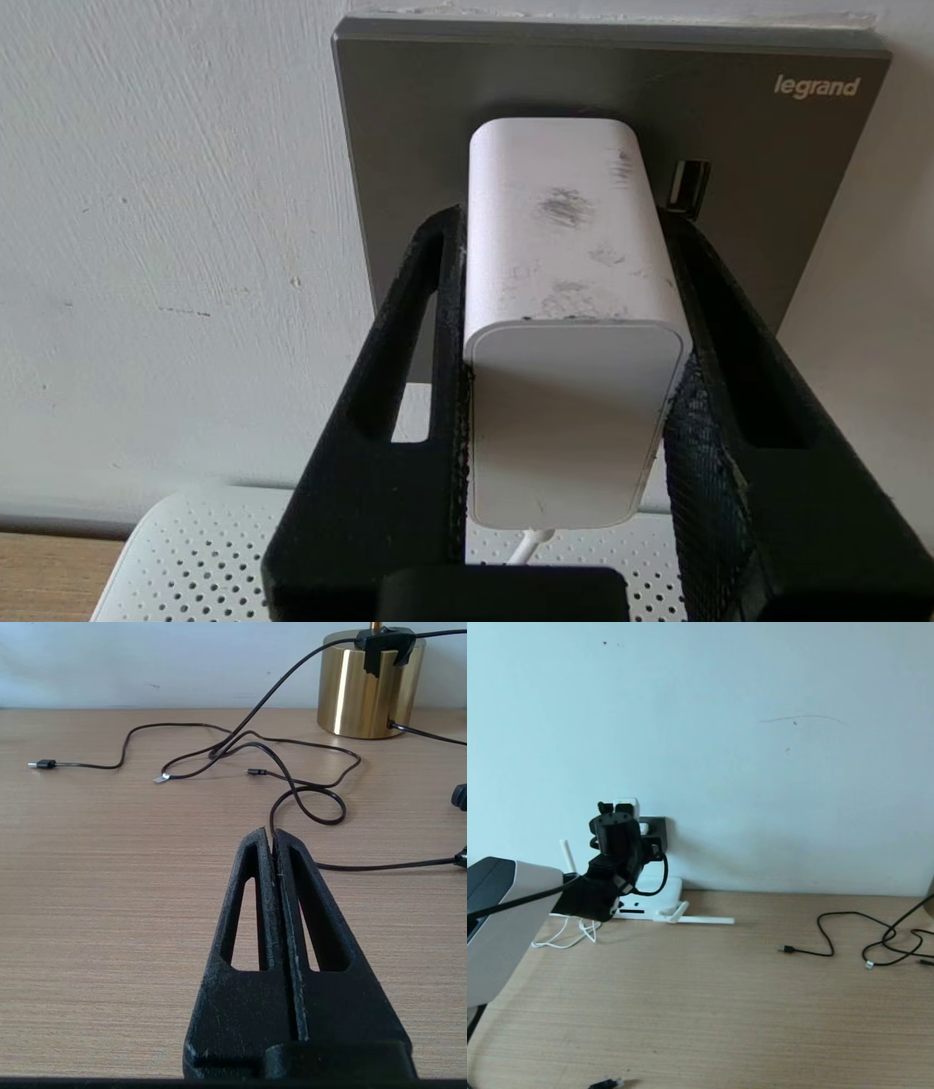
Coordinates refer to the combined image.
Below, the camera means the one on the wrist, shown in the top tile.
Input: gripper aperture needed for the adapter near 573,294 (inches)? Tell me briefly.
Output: The estimated width of the adapter near 573,294 is 1.1 inches.
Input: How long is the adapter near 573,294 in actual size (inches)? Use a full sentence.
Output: The overall length of the adapter near 573,294 works out to 2.8 inches.
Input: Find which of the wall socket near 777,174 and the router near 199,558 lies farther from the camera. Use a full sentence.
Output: Between the wall socket near 777,174 and the router near 199,558, the object deeper in the scene is the router.
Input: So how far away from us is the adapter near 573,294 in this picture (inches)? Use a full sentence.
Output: From the lens, the adapter near 573,294 is about 3.6 inches away.
